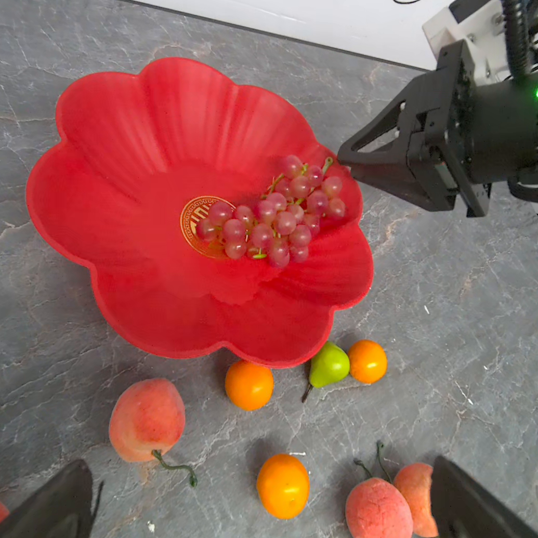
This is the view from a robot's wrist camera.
If someone accidentally deleted half the image and the part of the red flower-shaped fruit bowl at (145, 148) survived, which half went, left or right?
right
If an object at the centre and the red flower-shaped fruit bowl at (145, 148) were listed from left to right, would the red flower-shaped fruit bowl at (145, 148) be listed before or after the centre object?
before
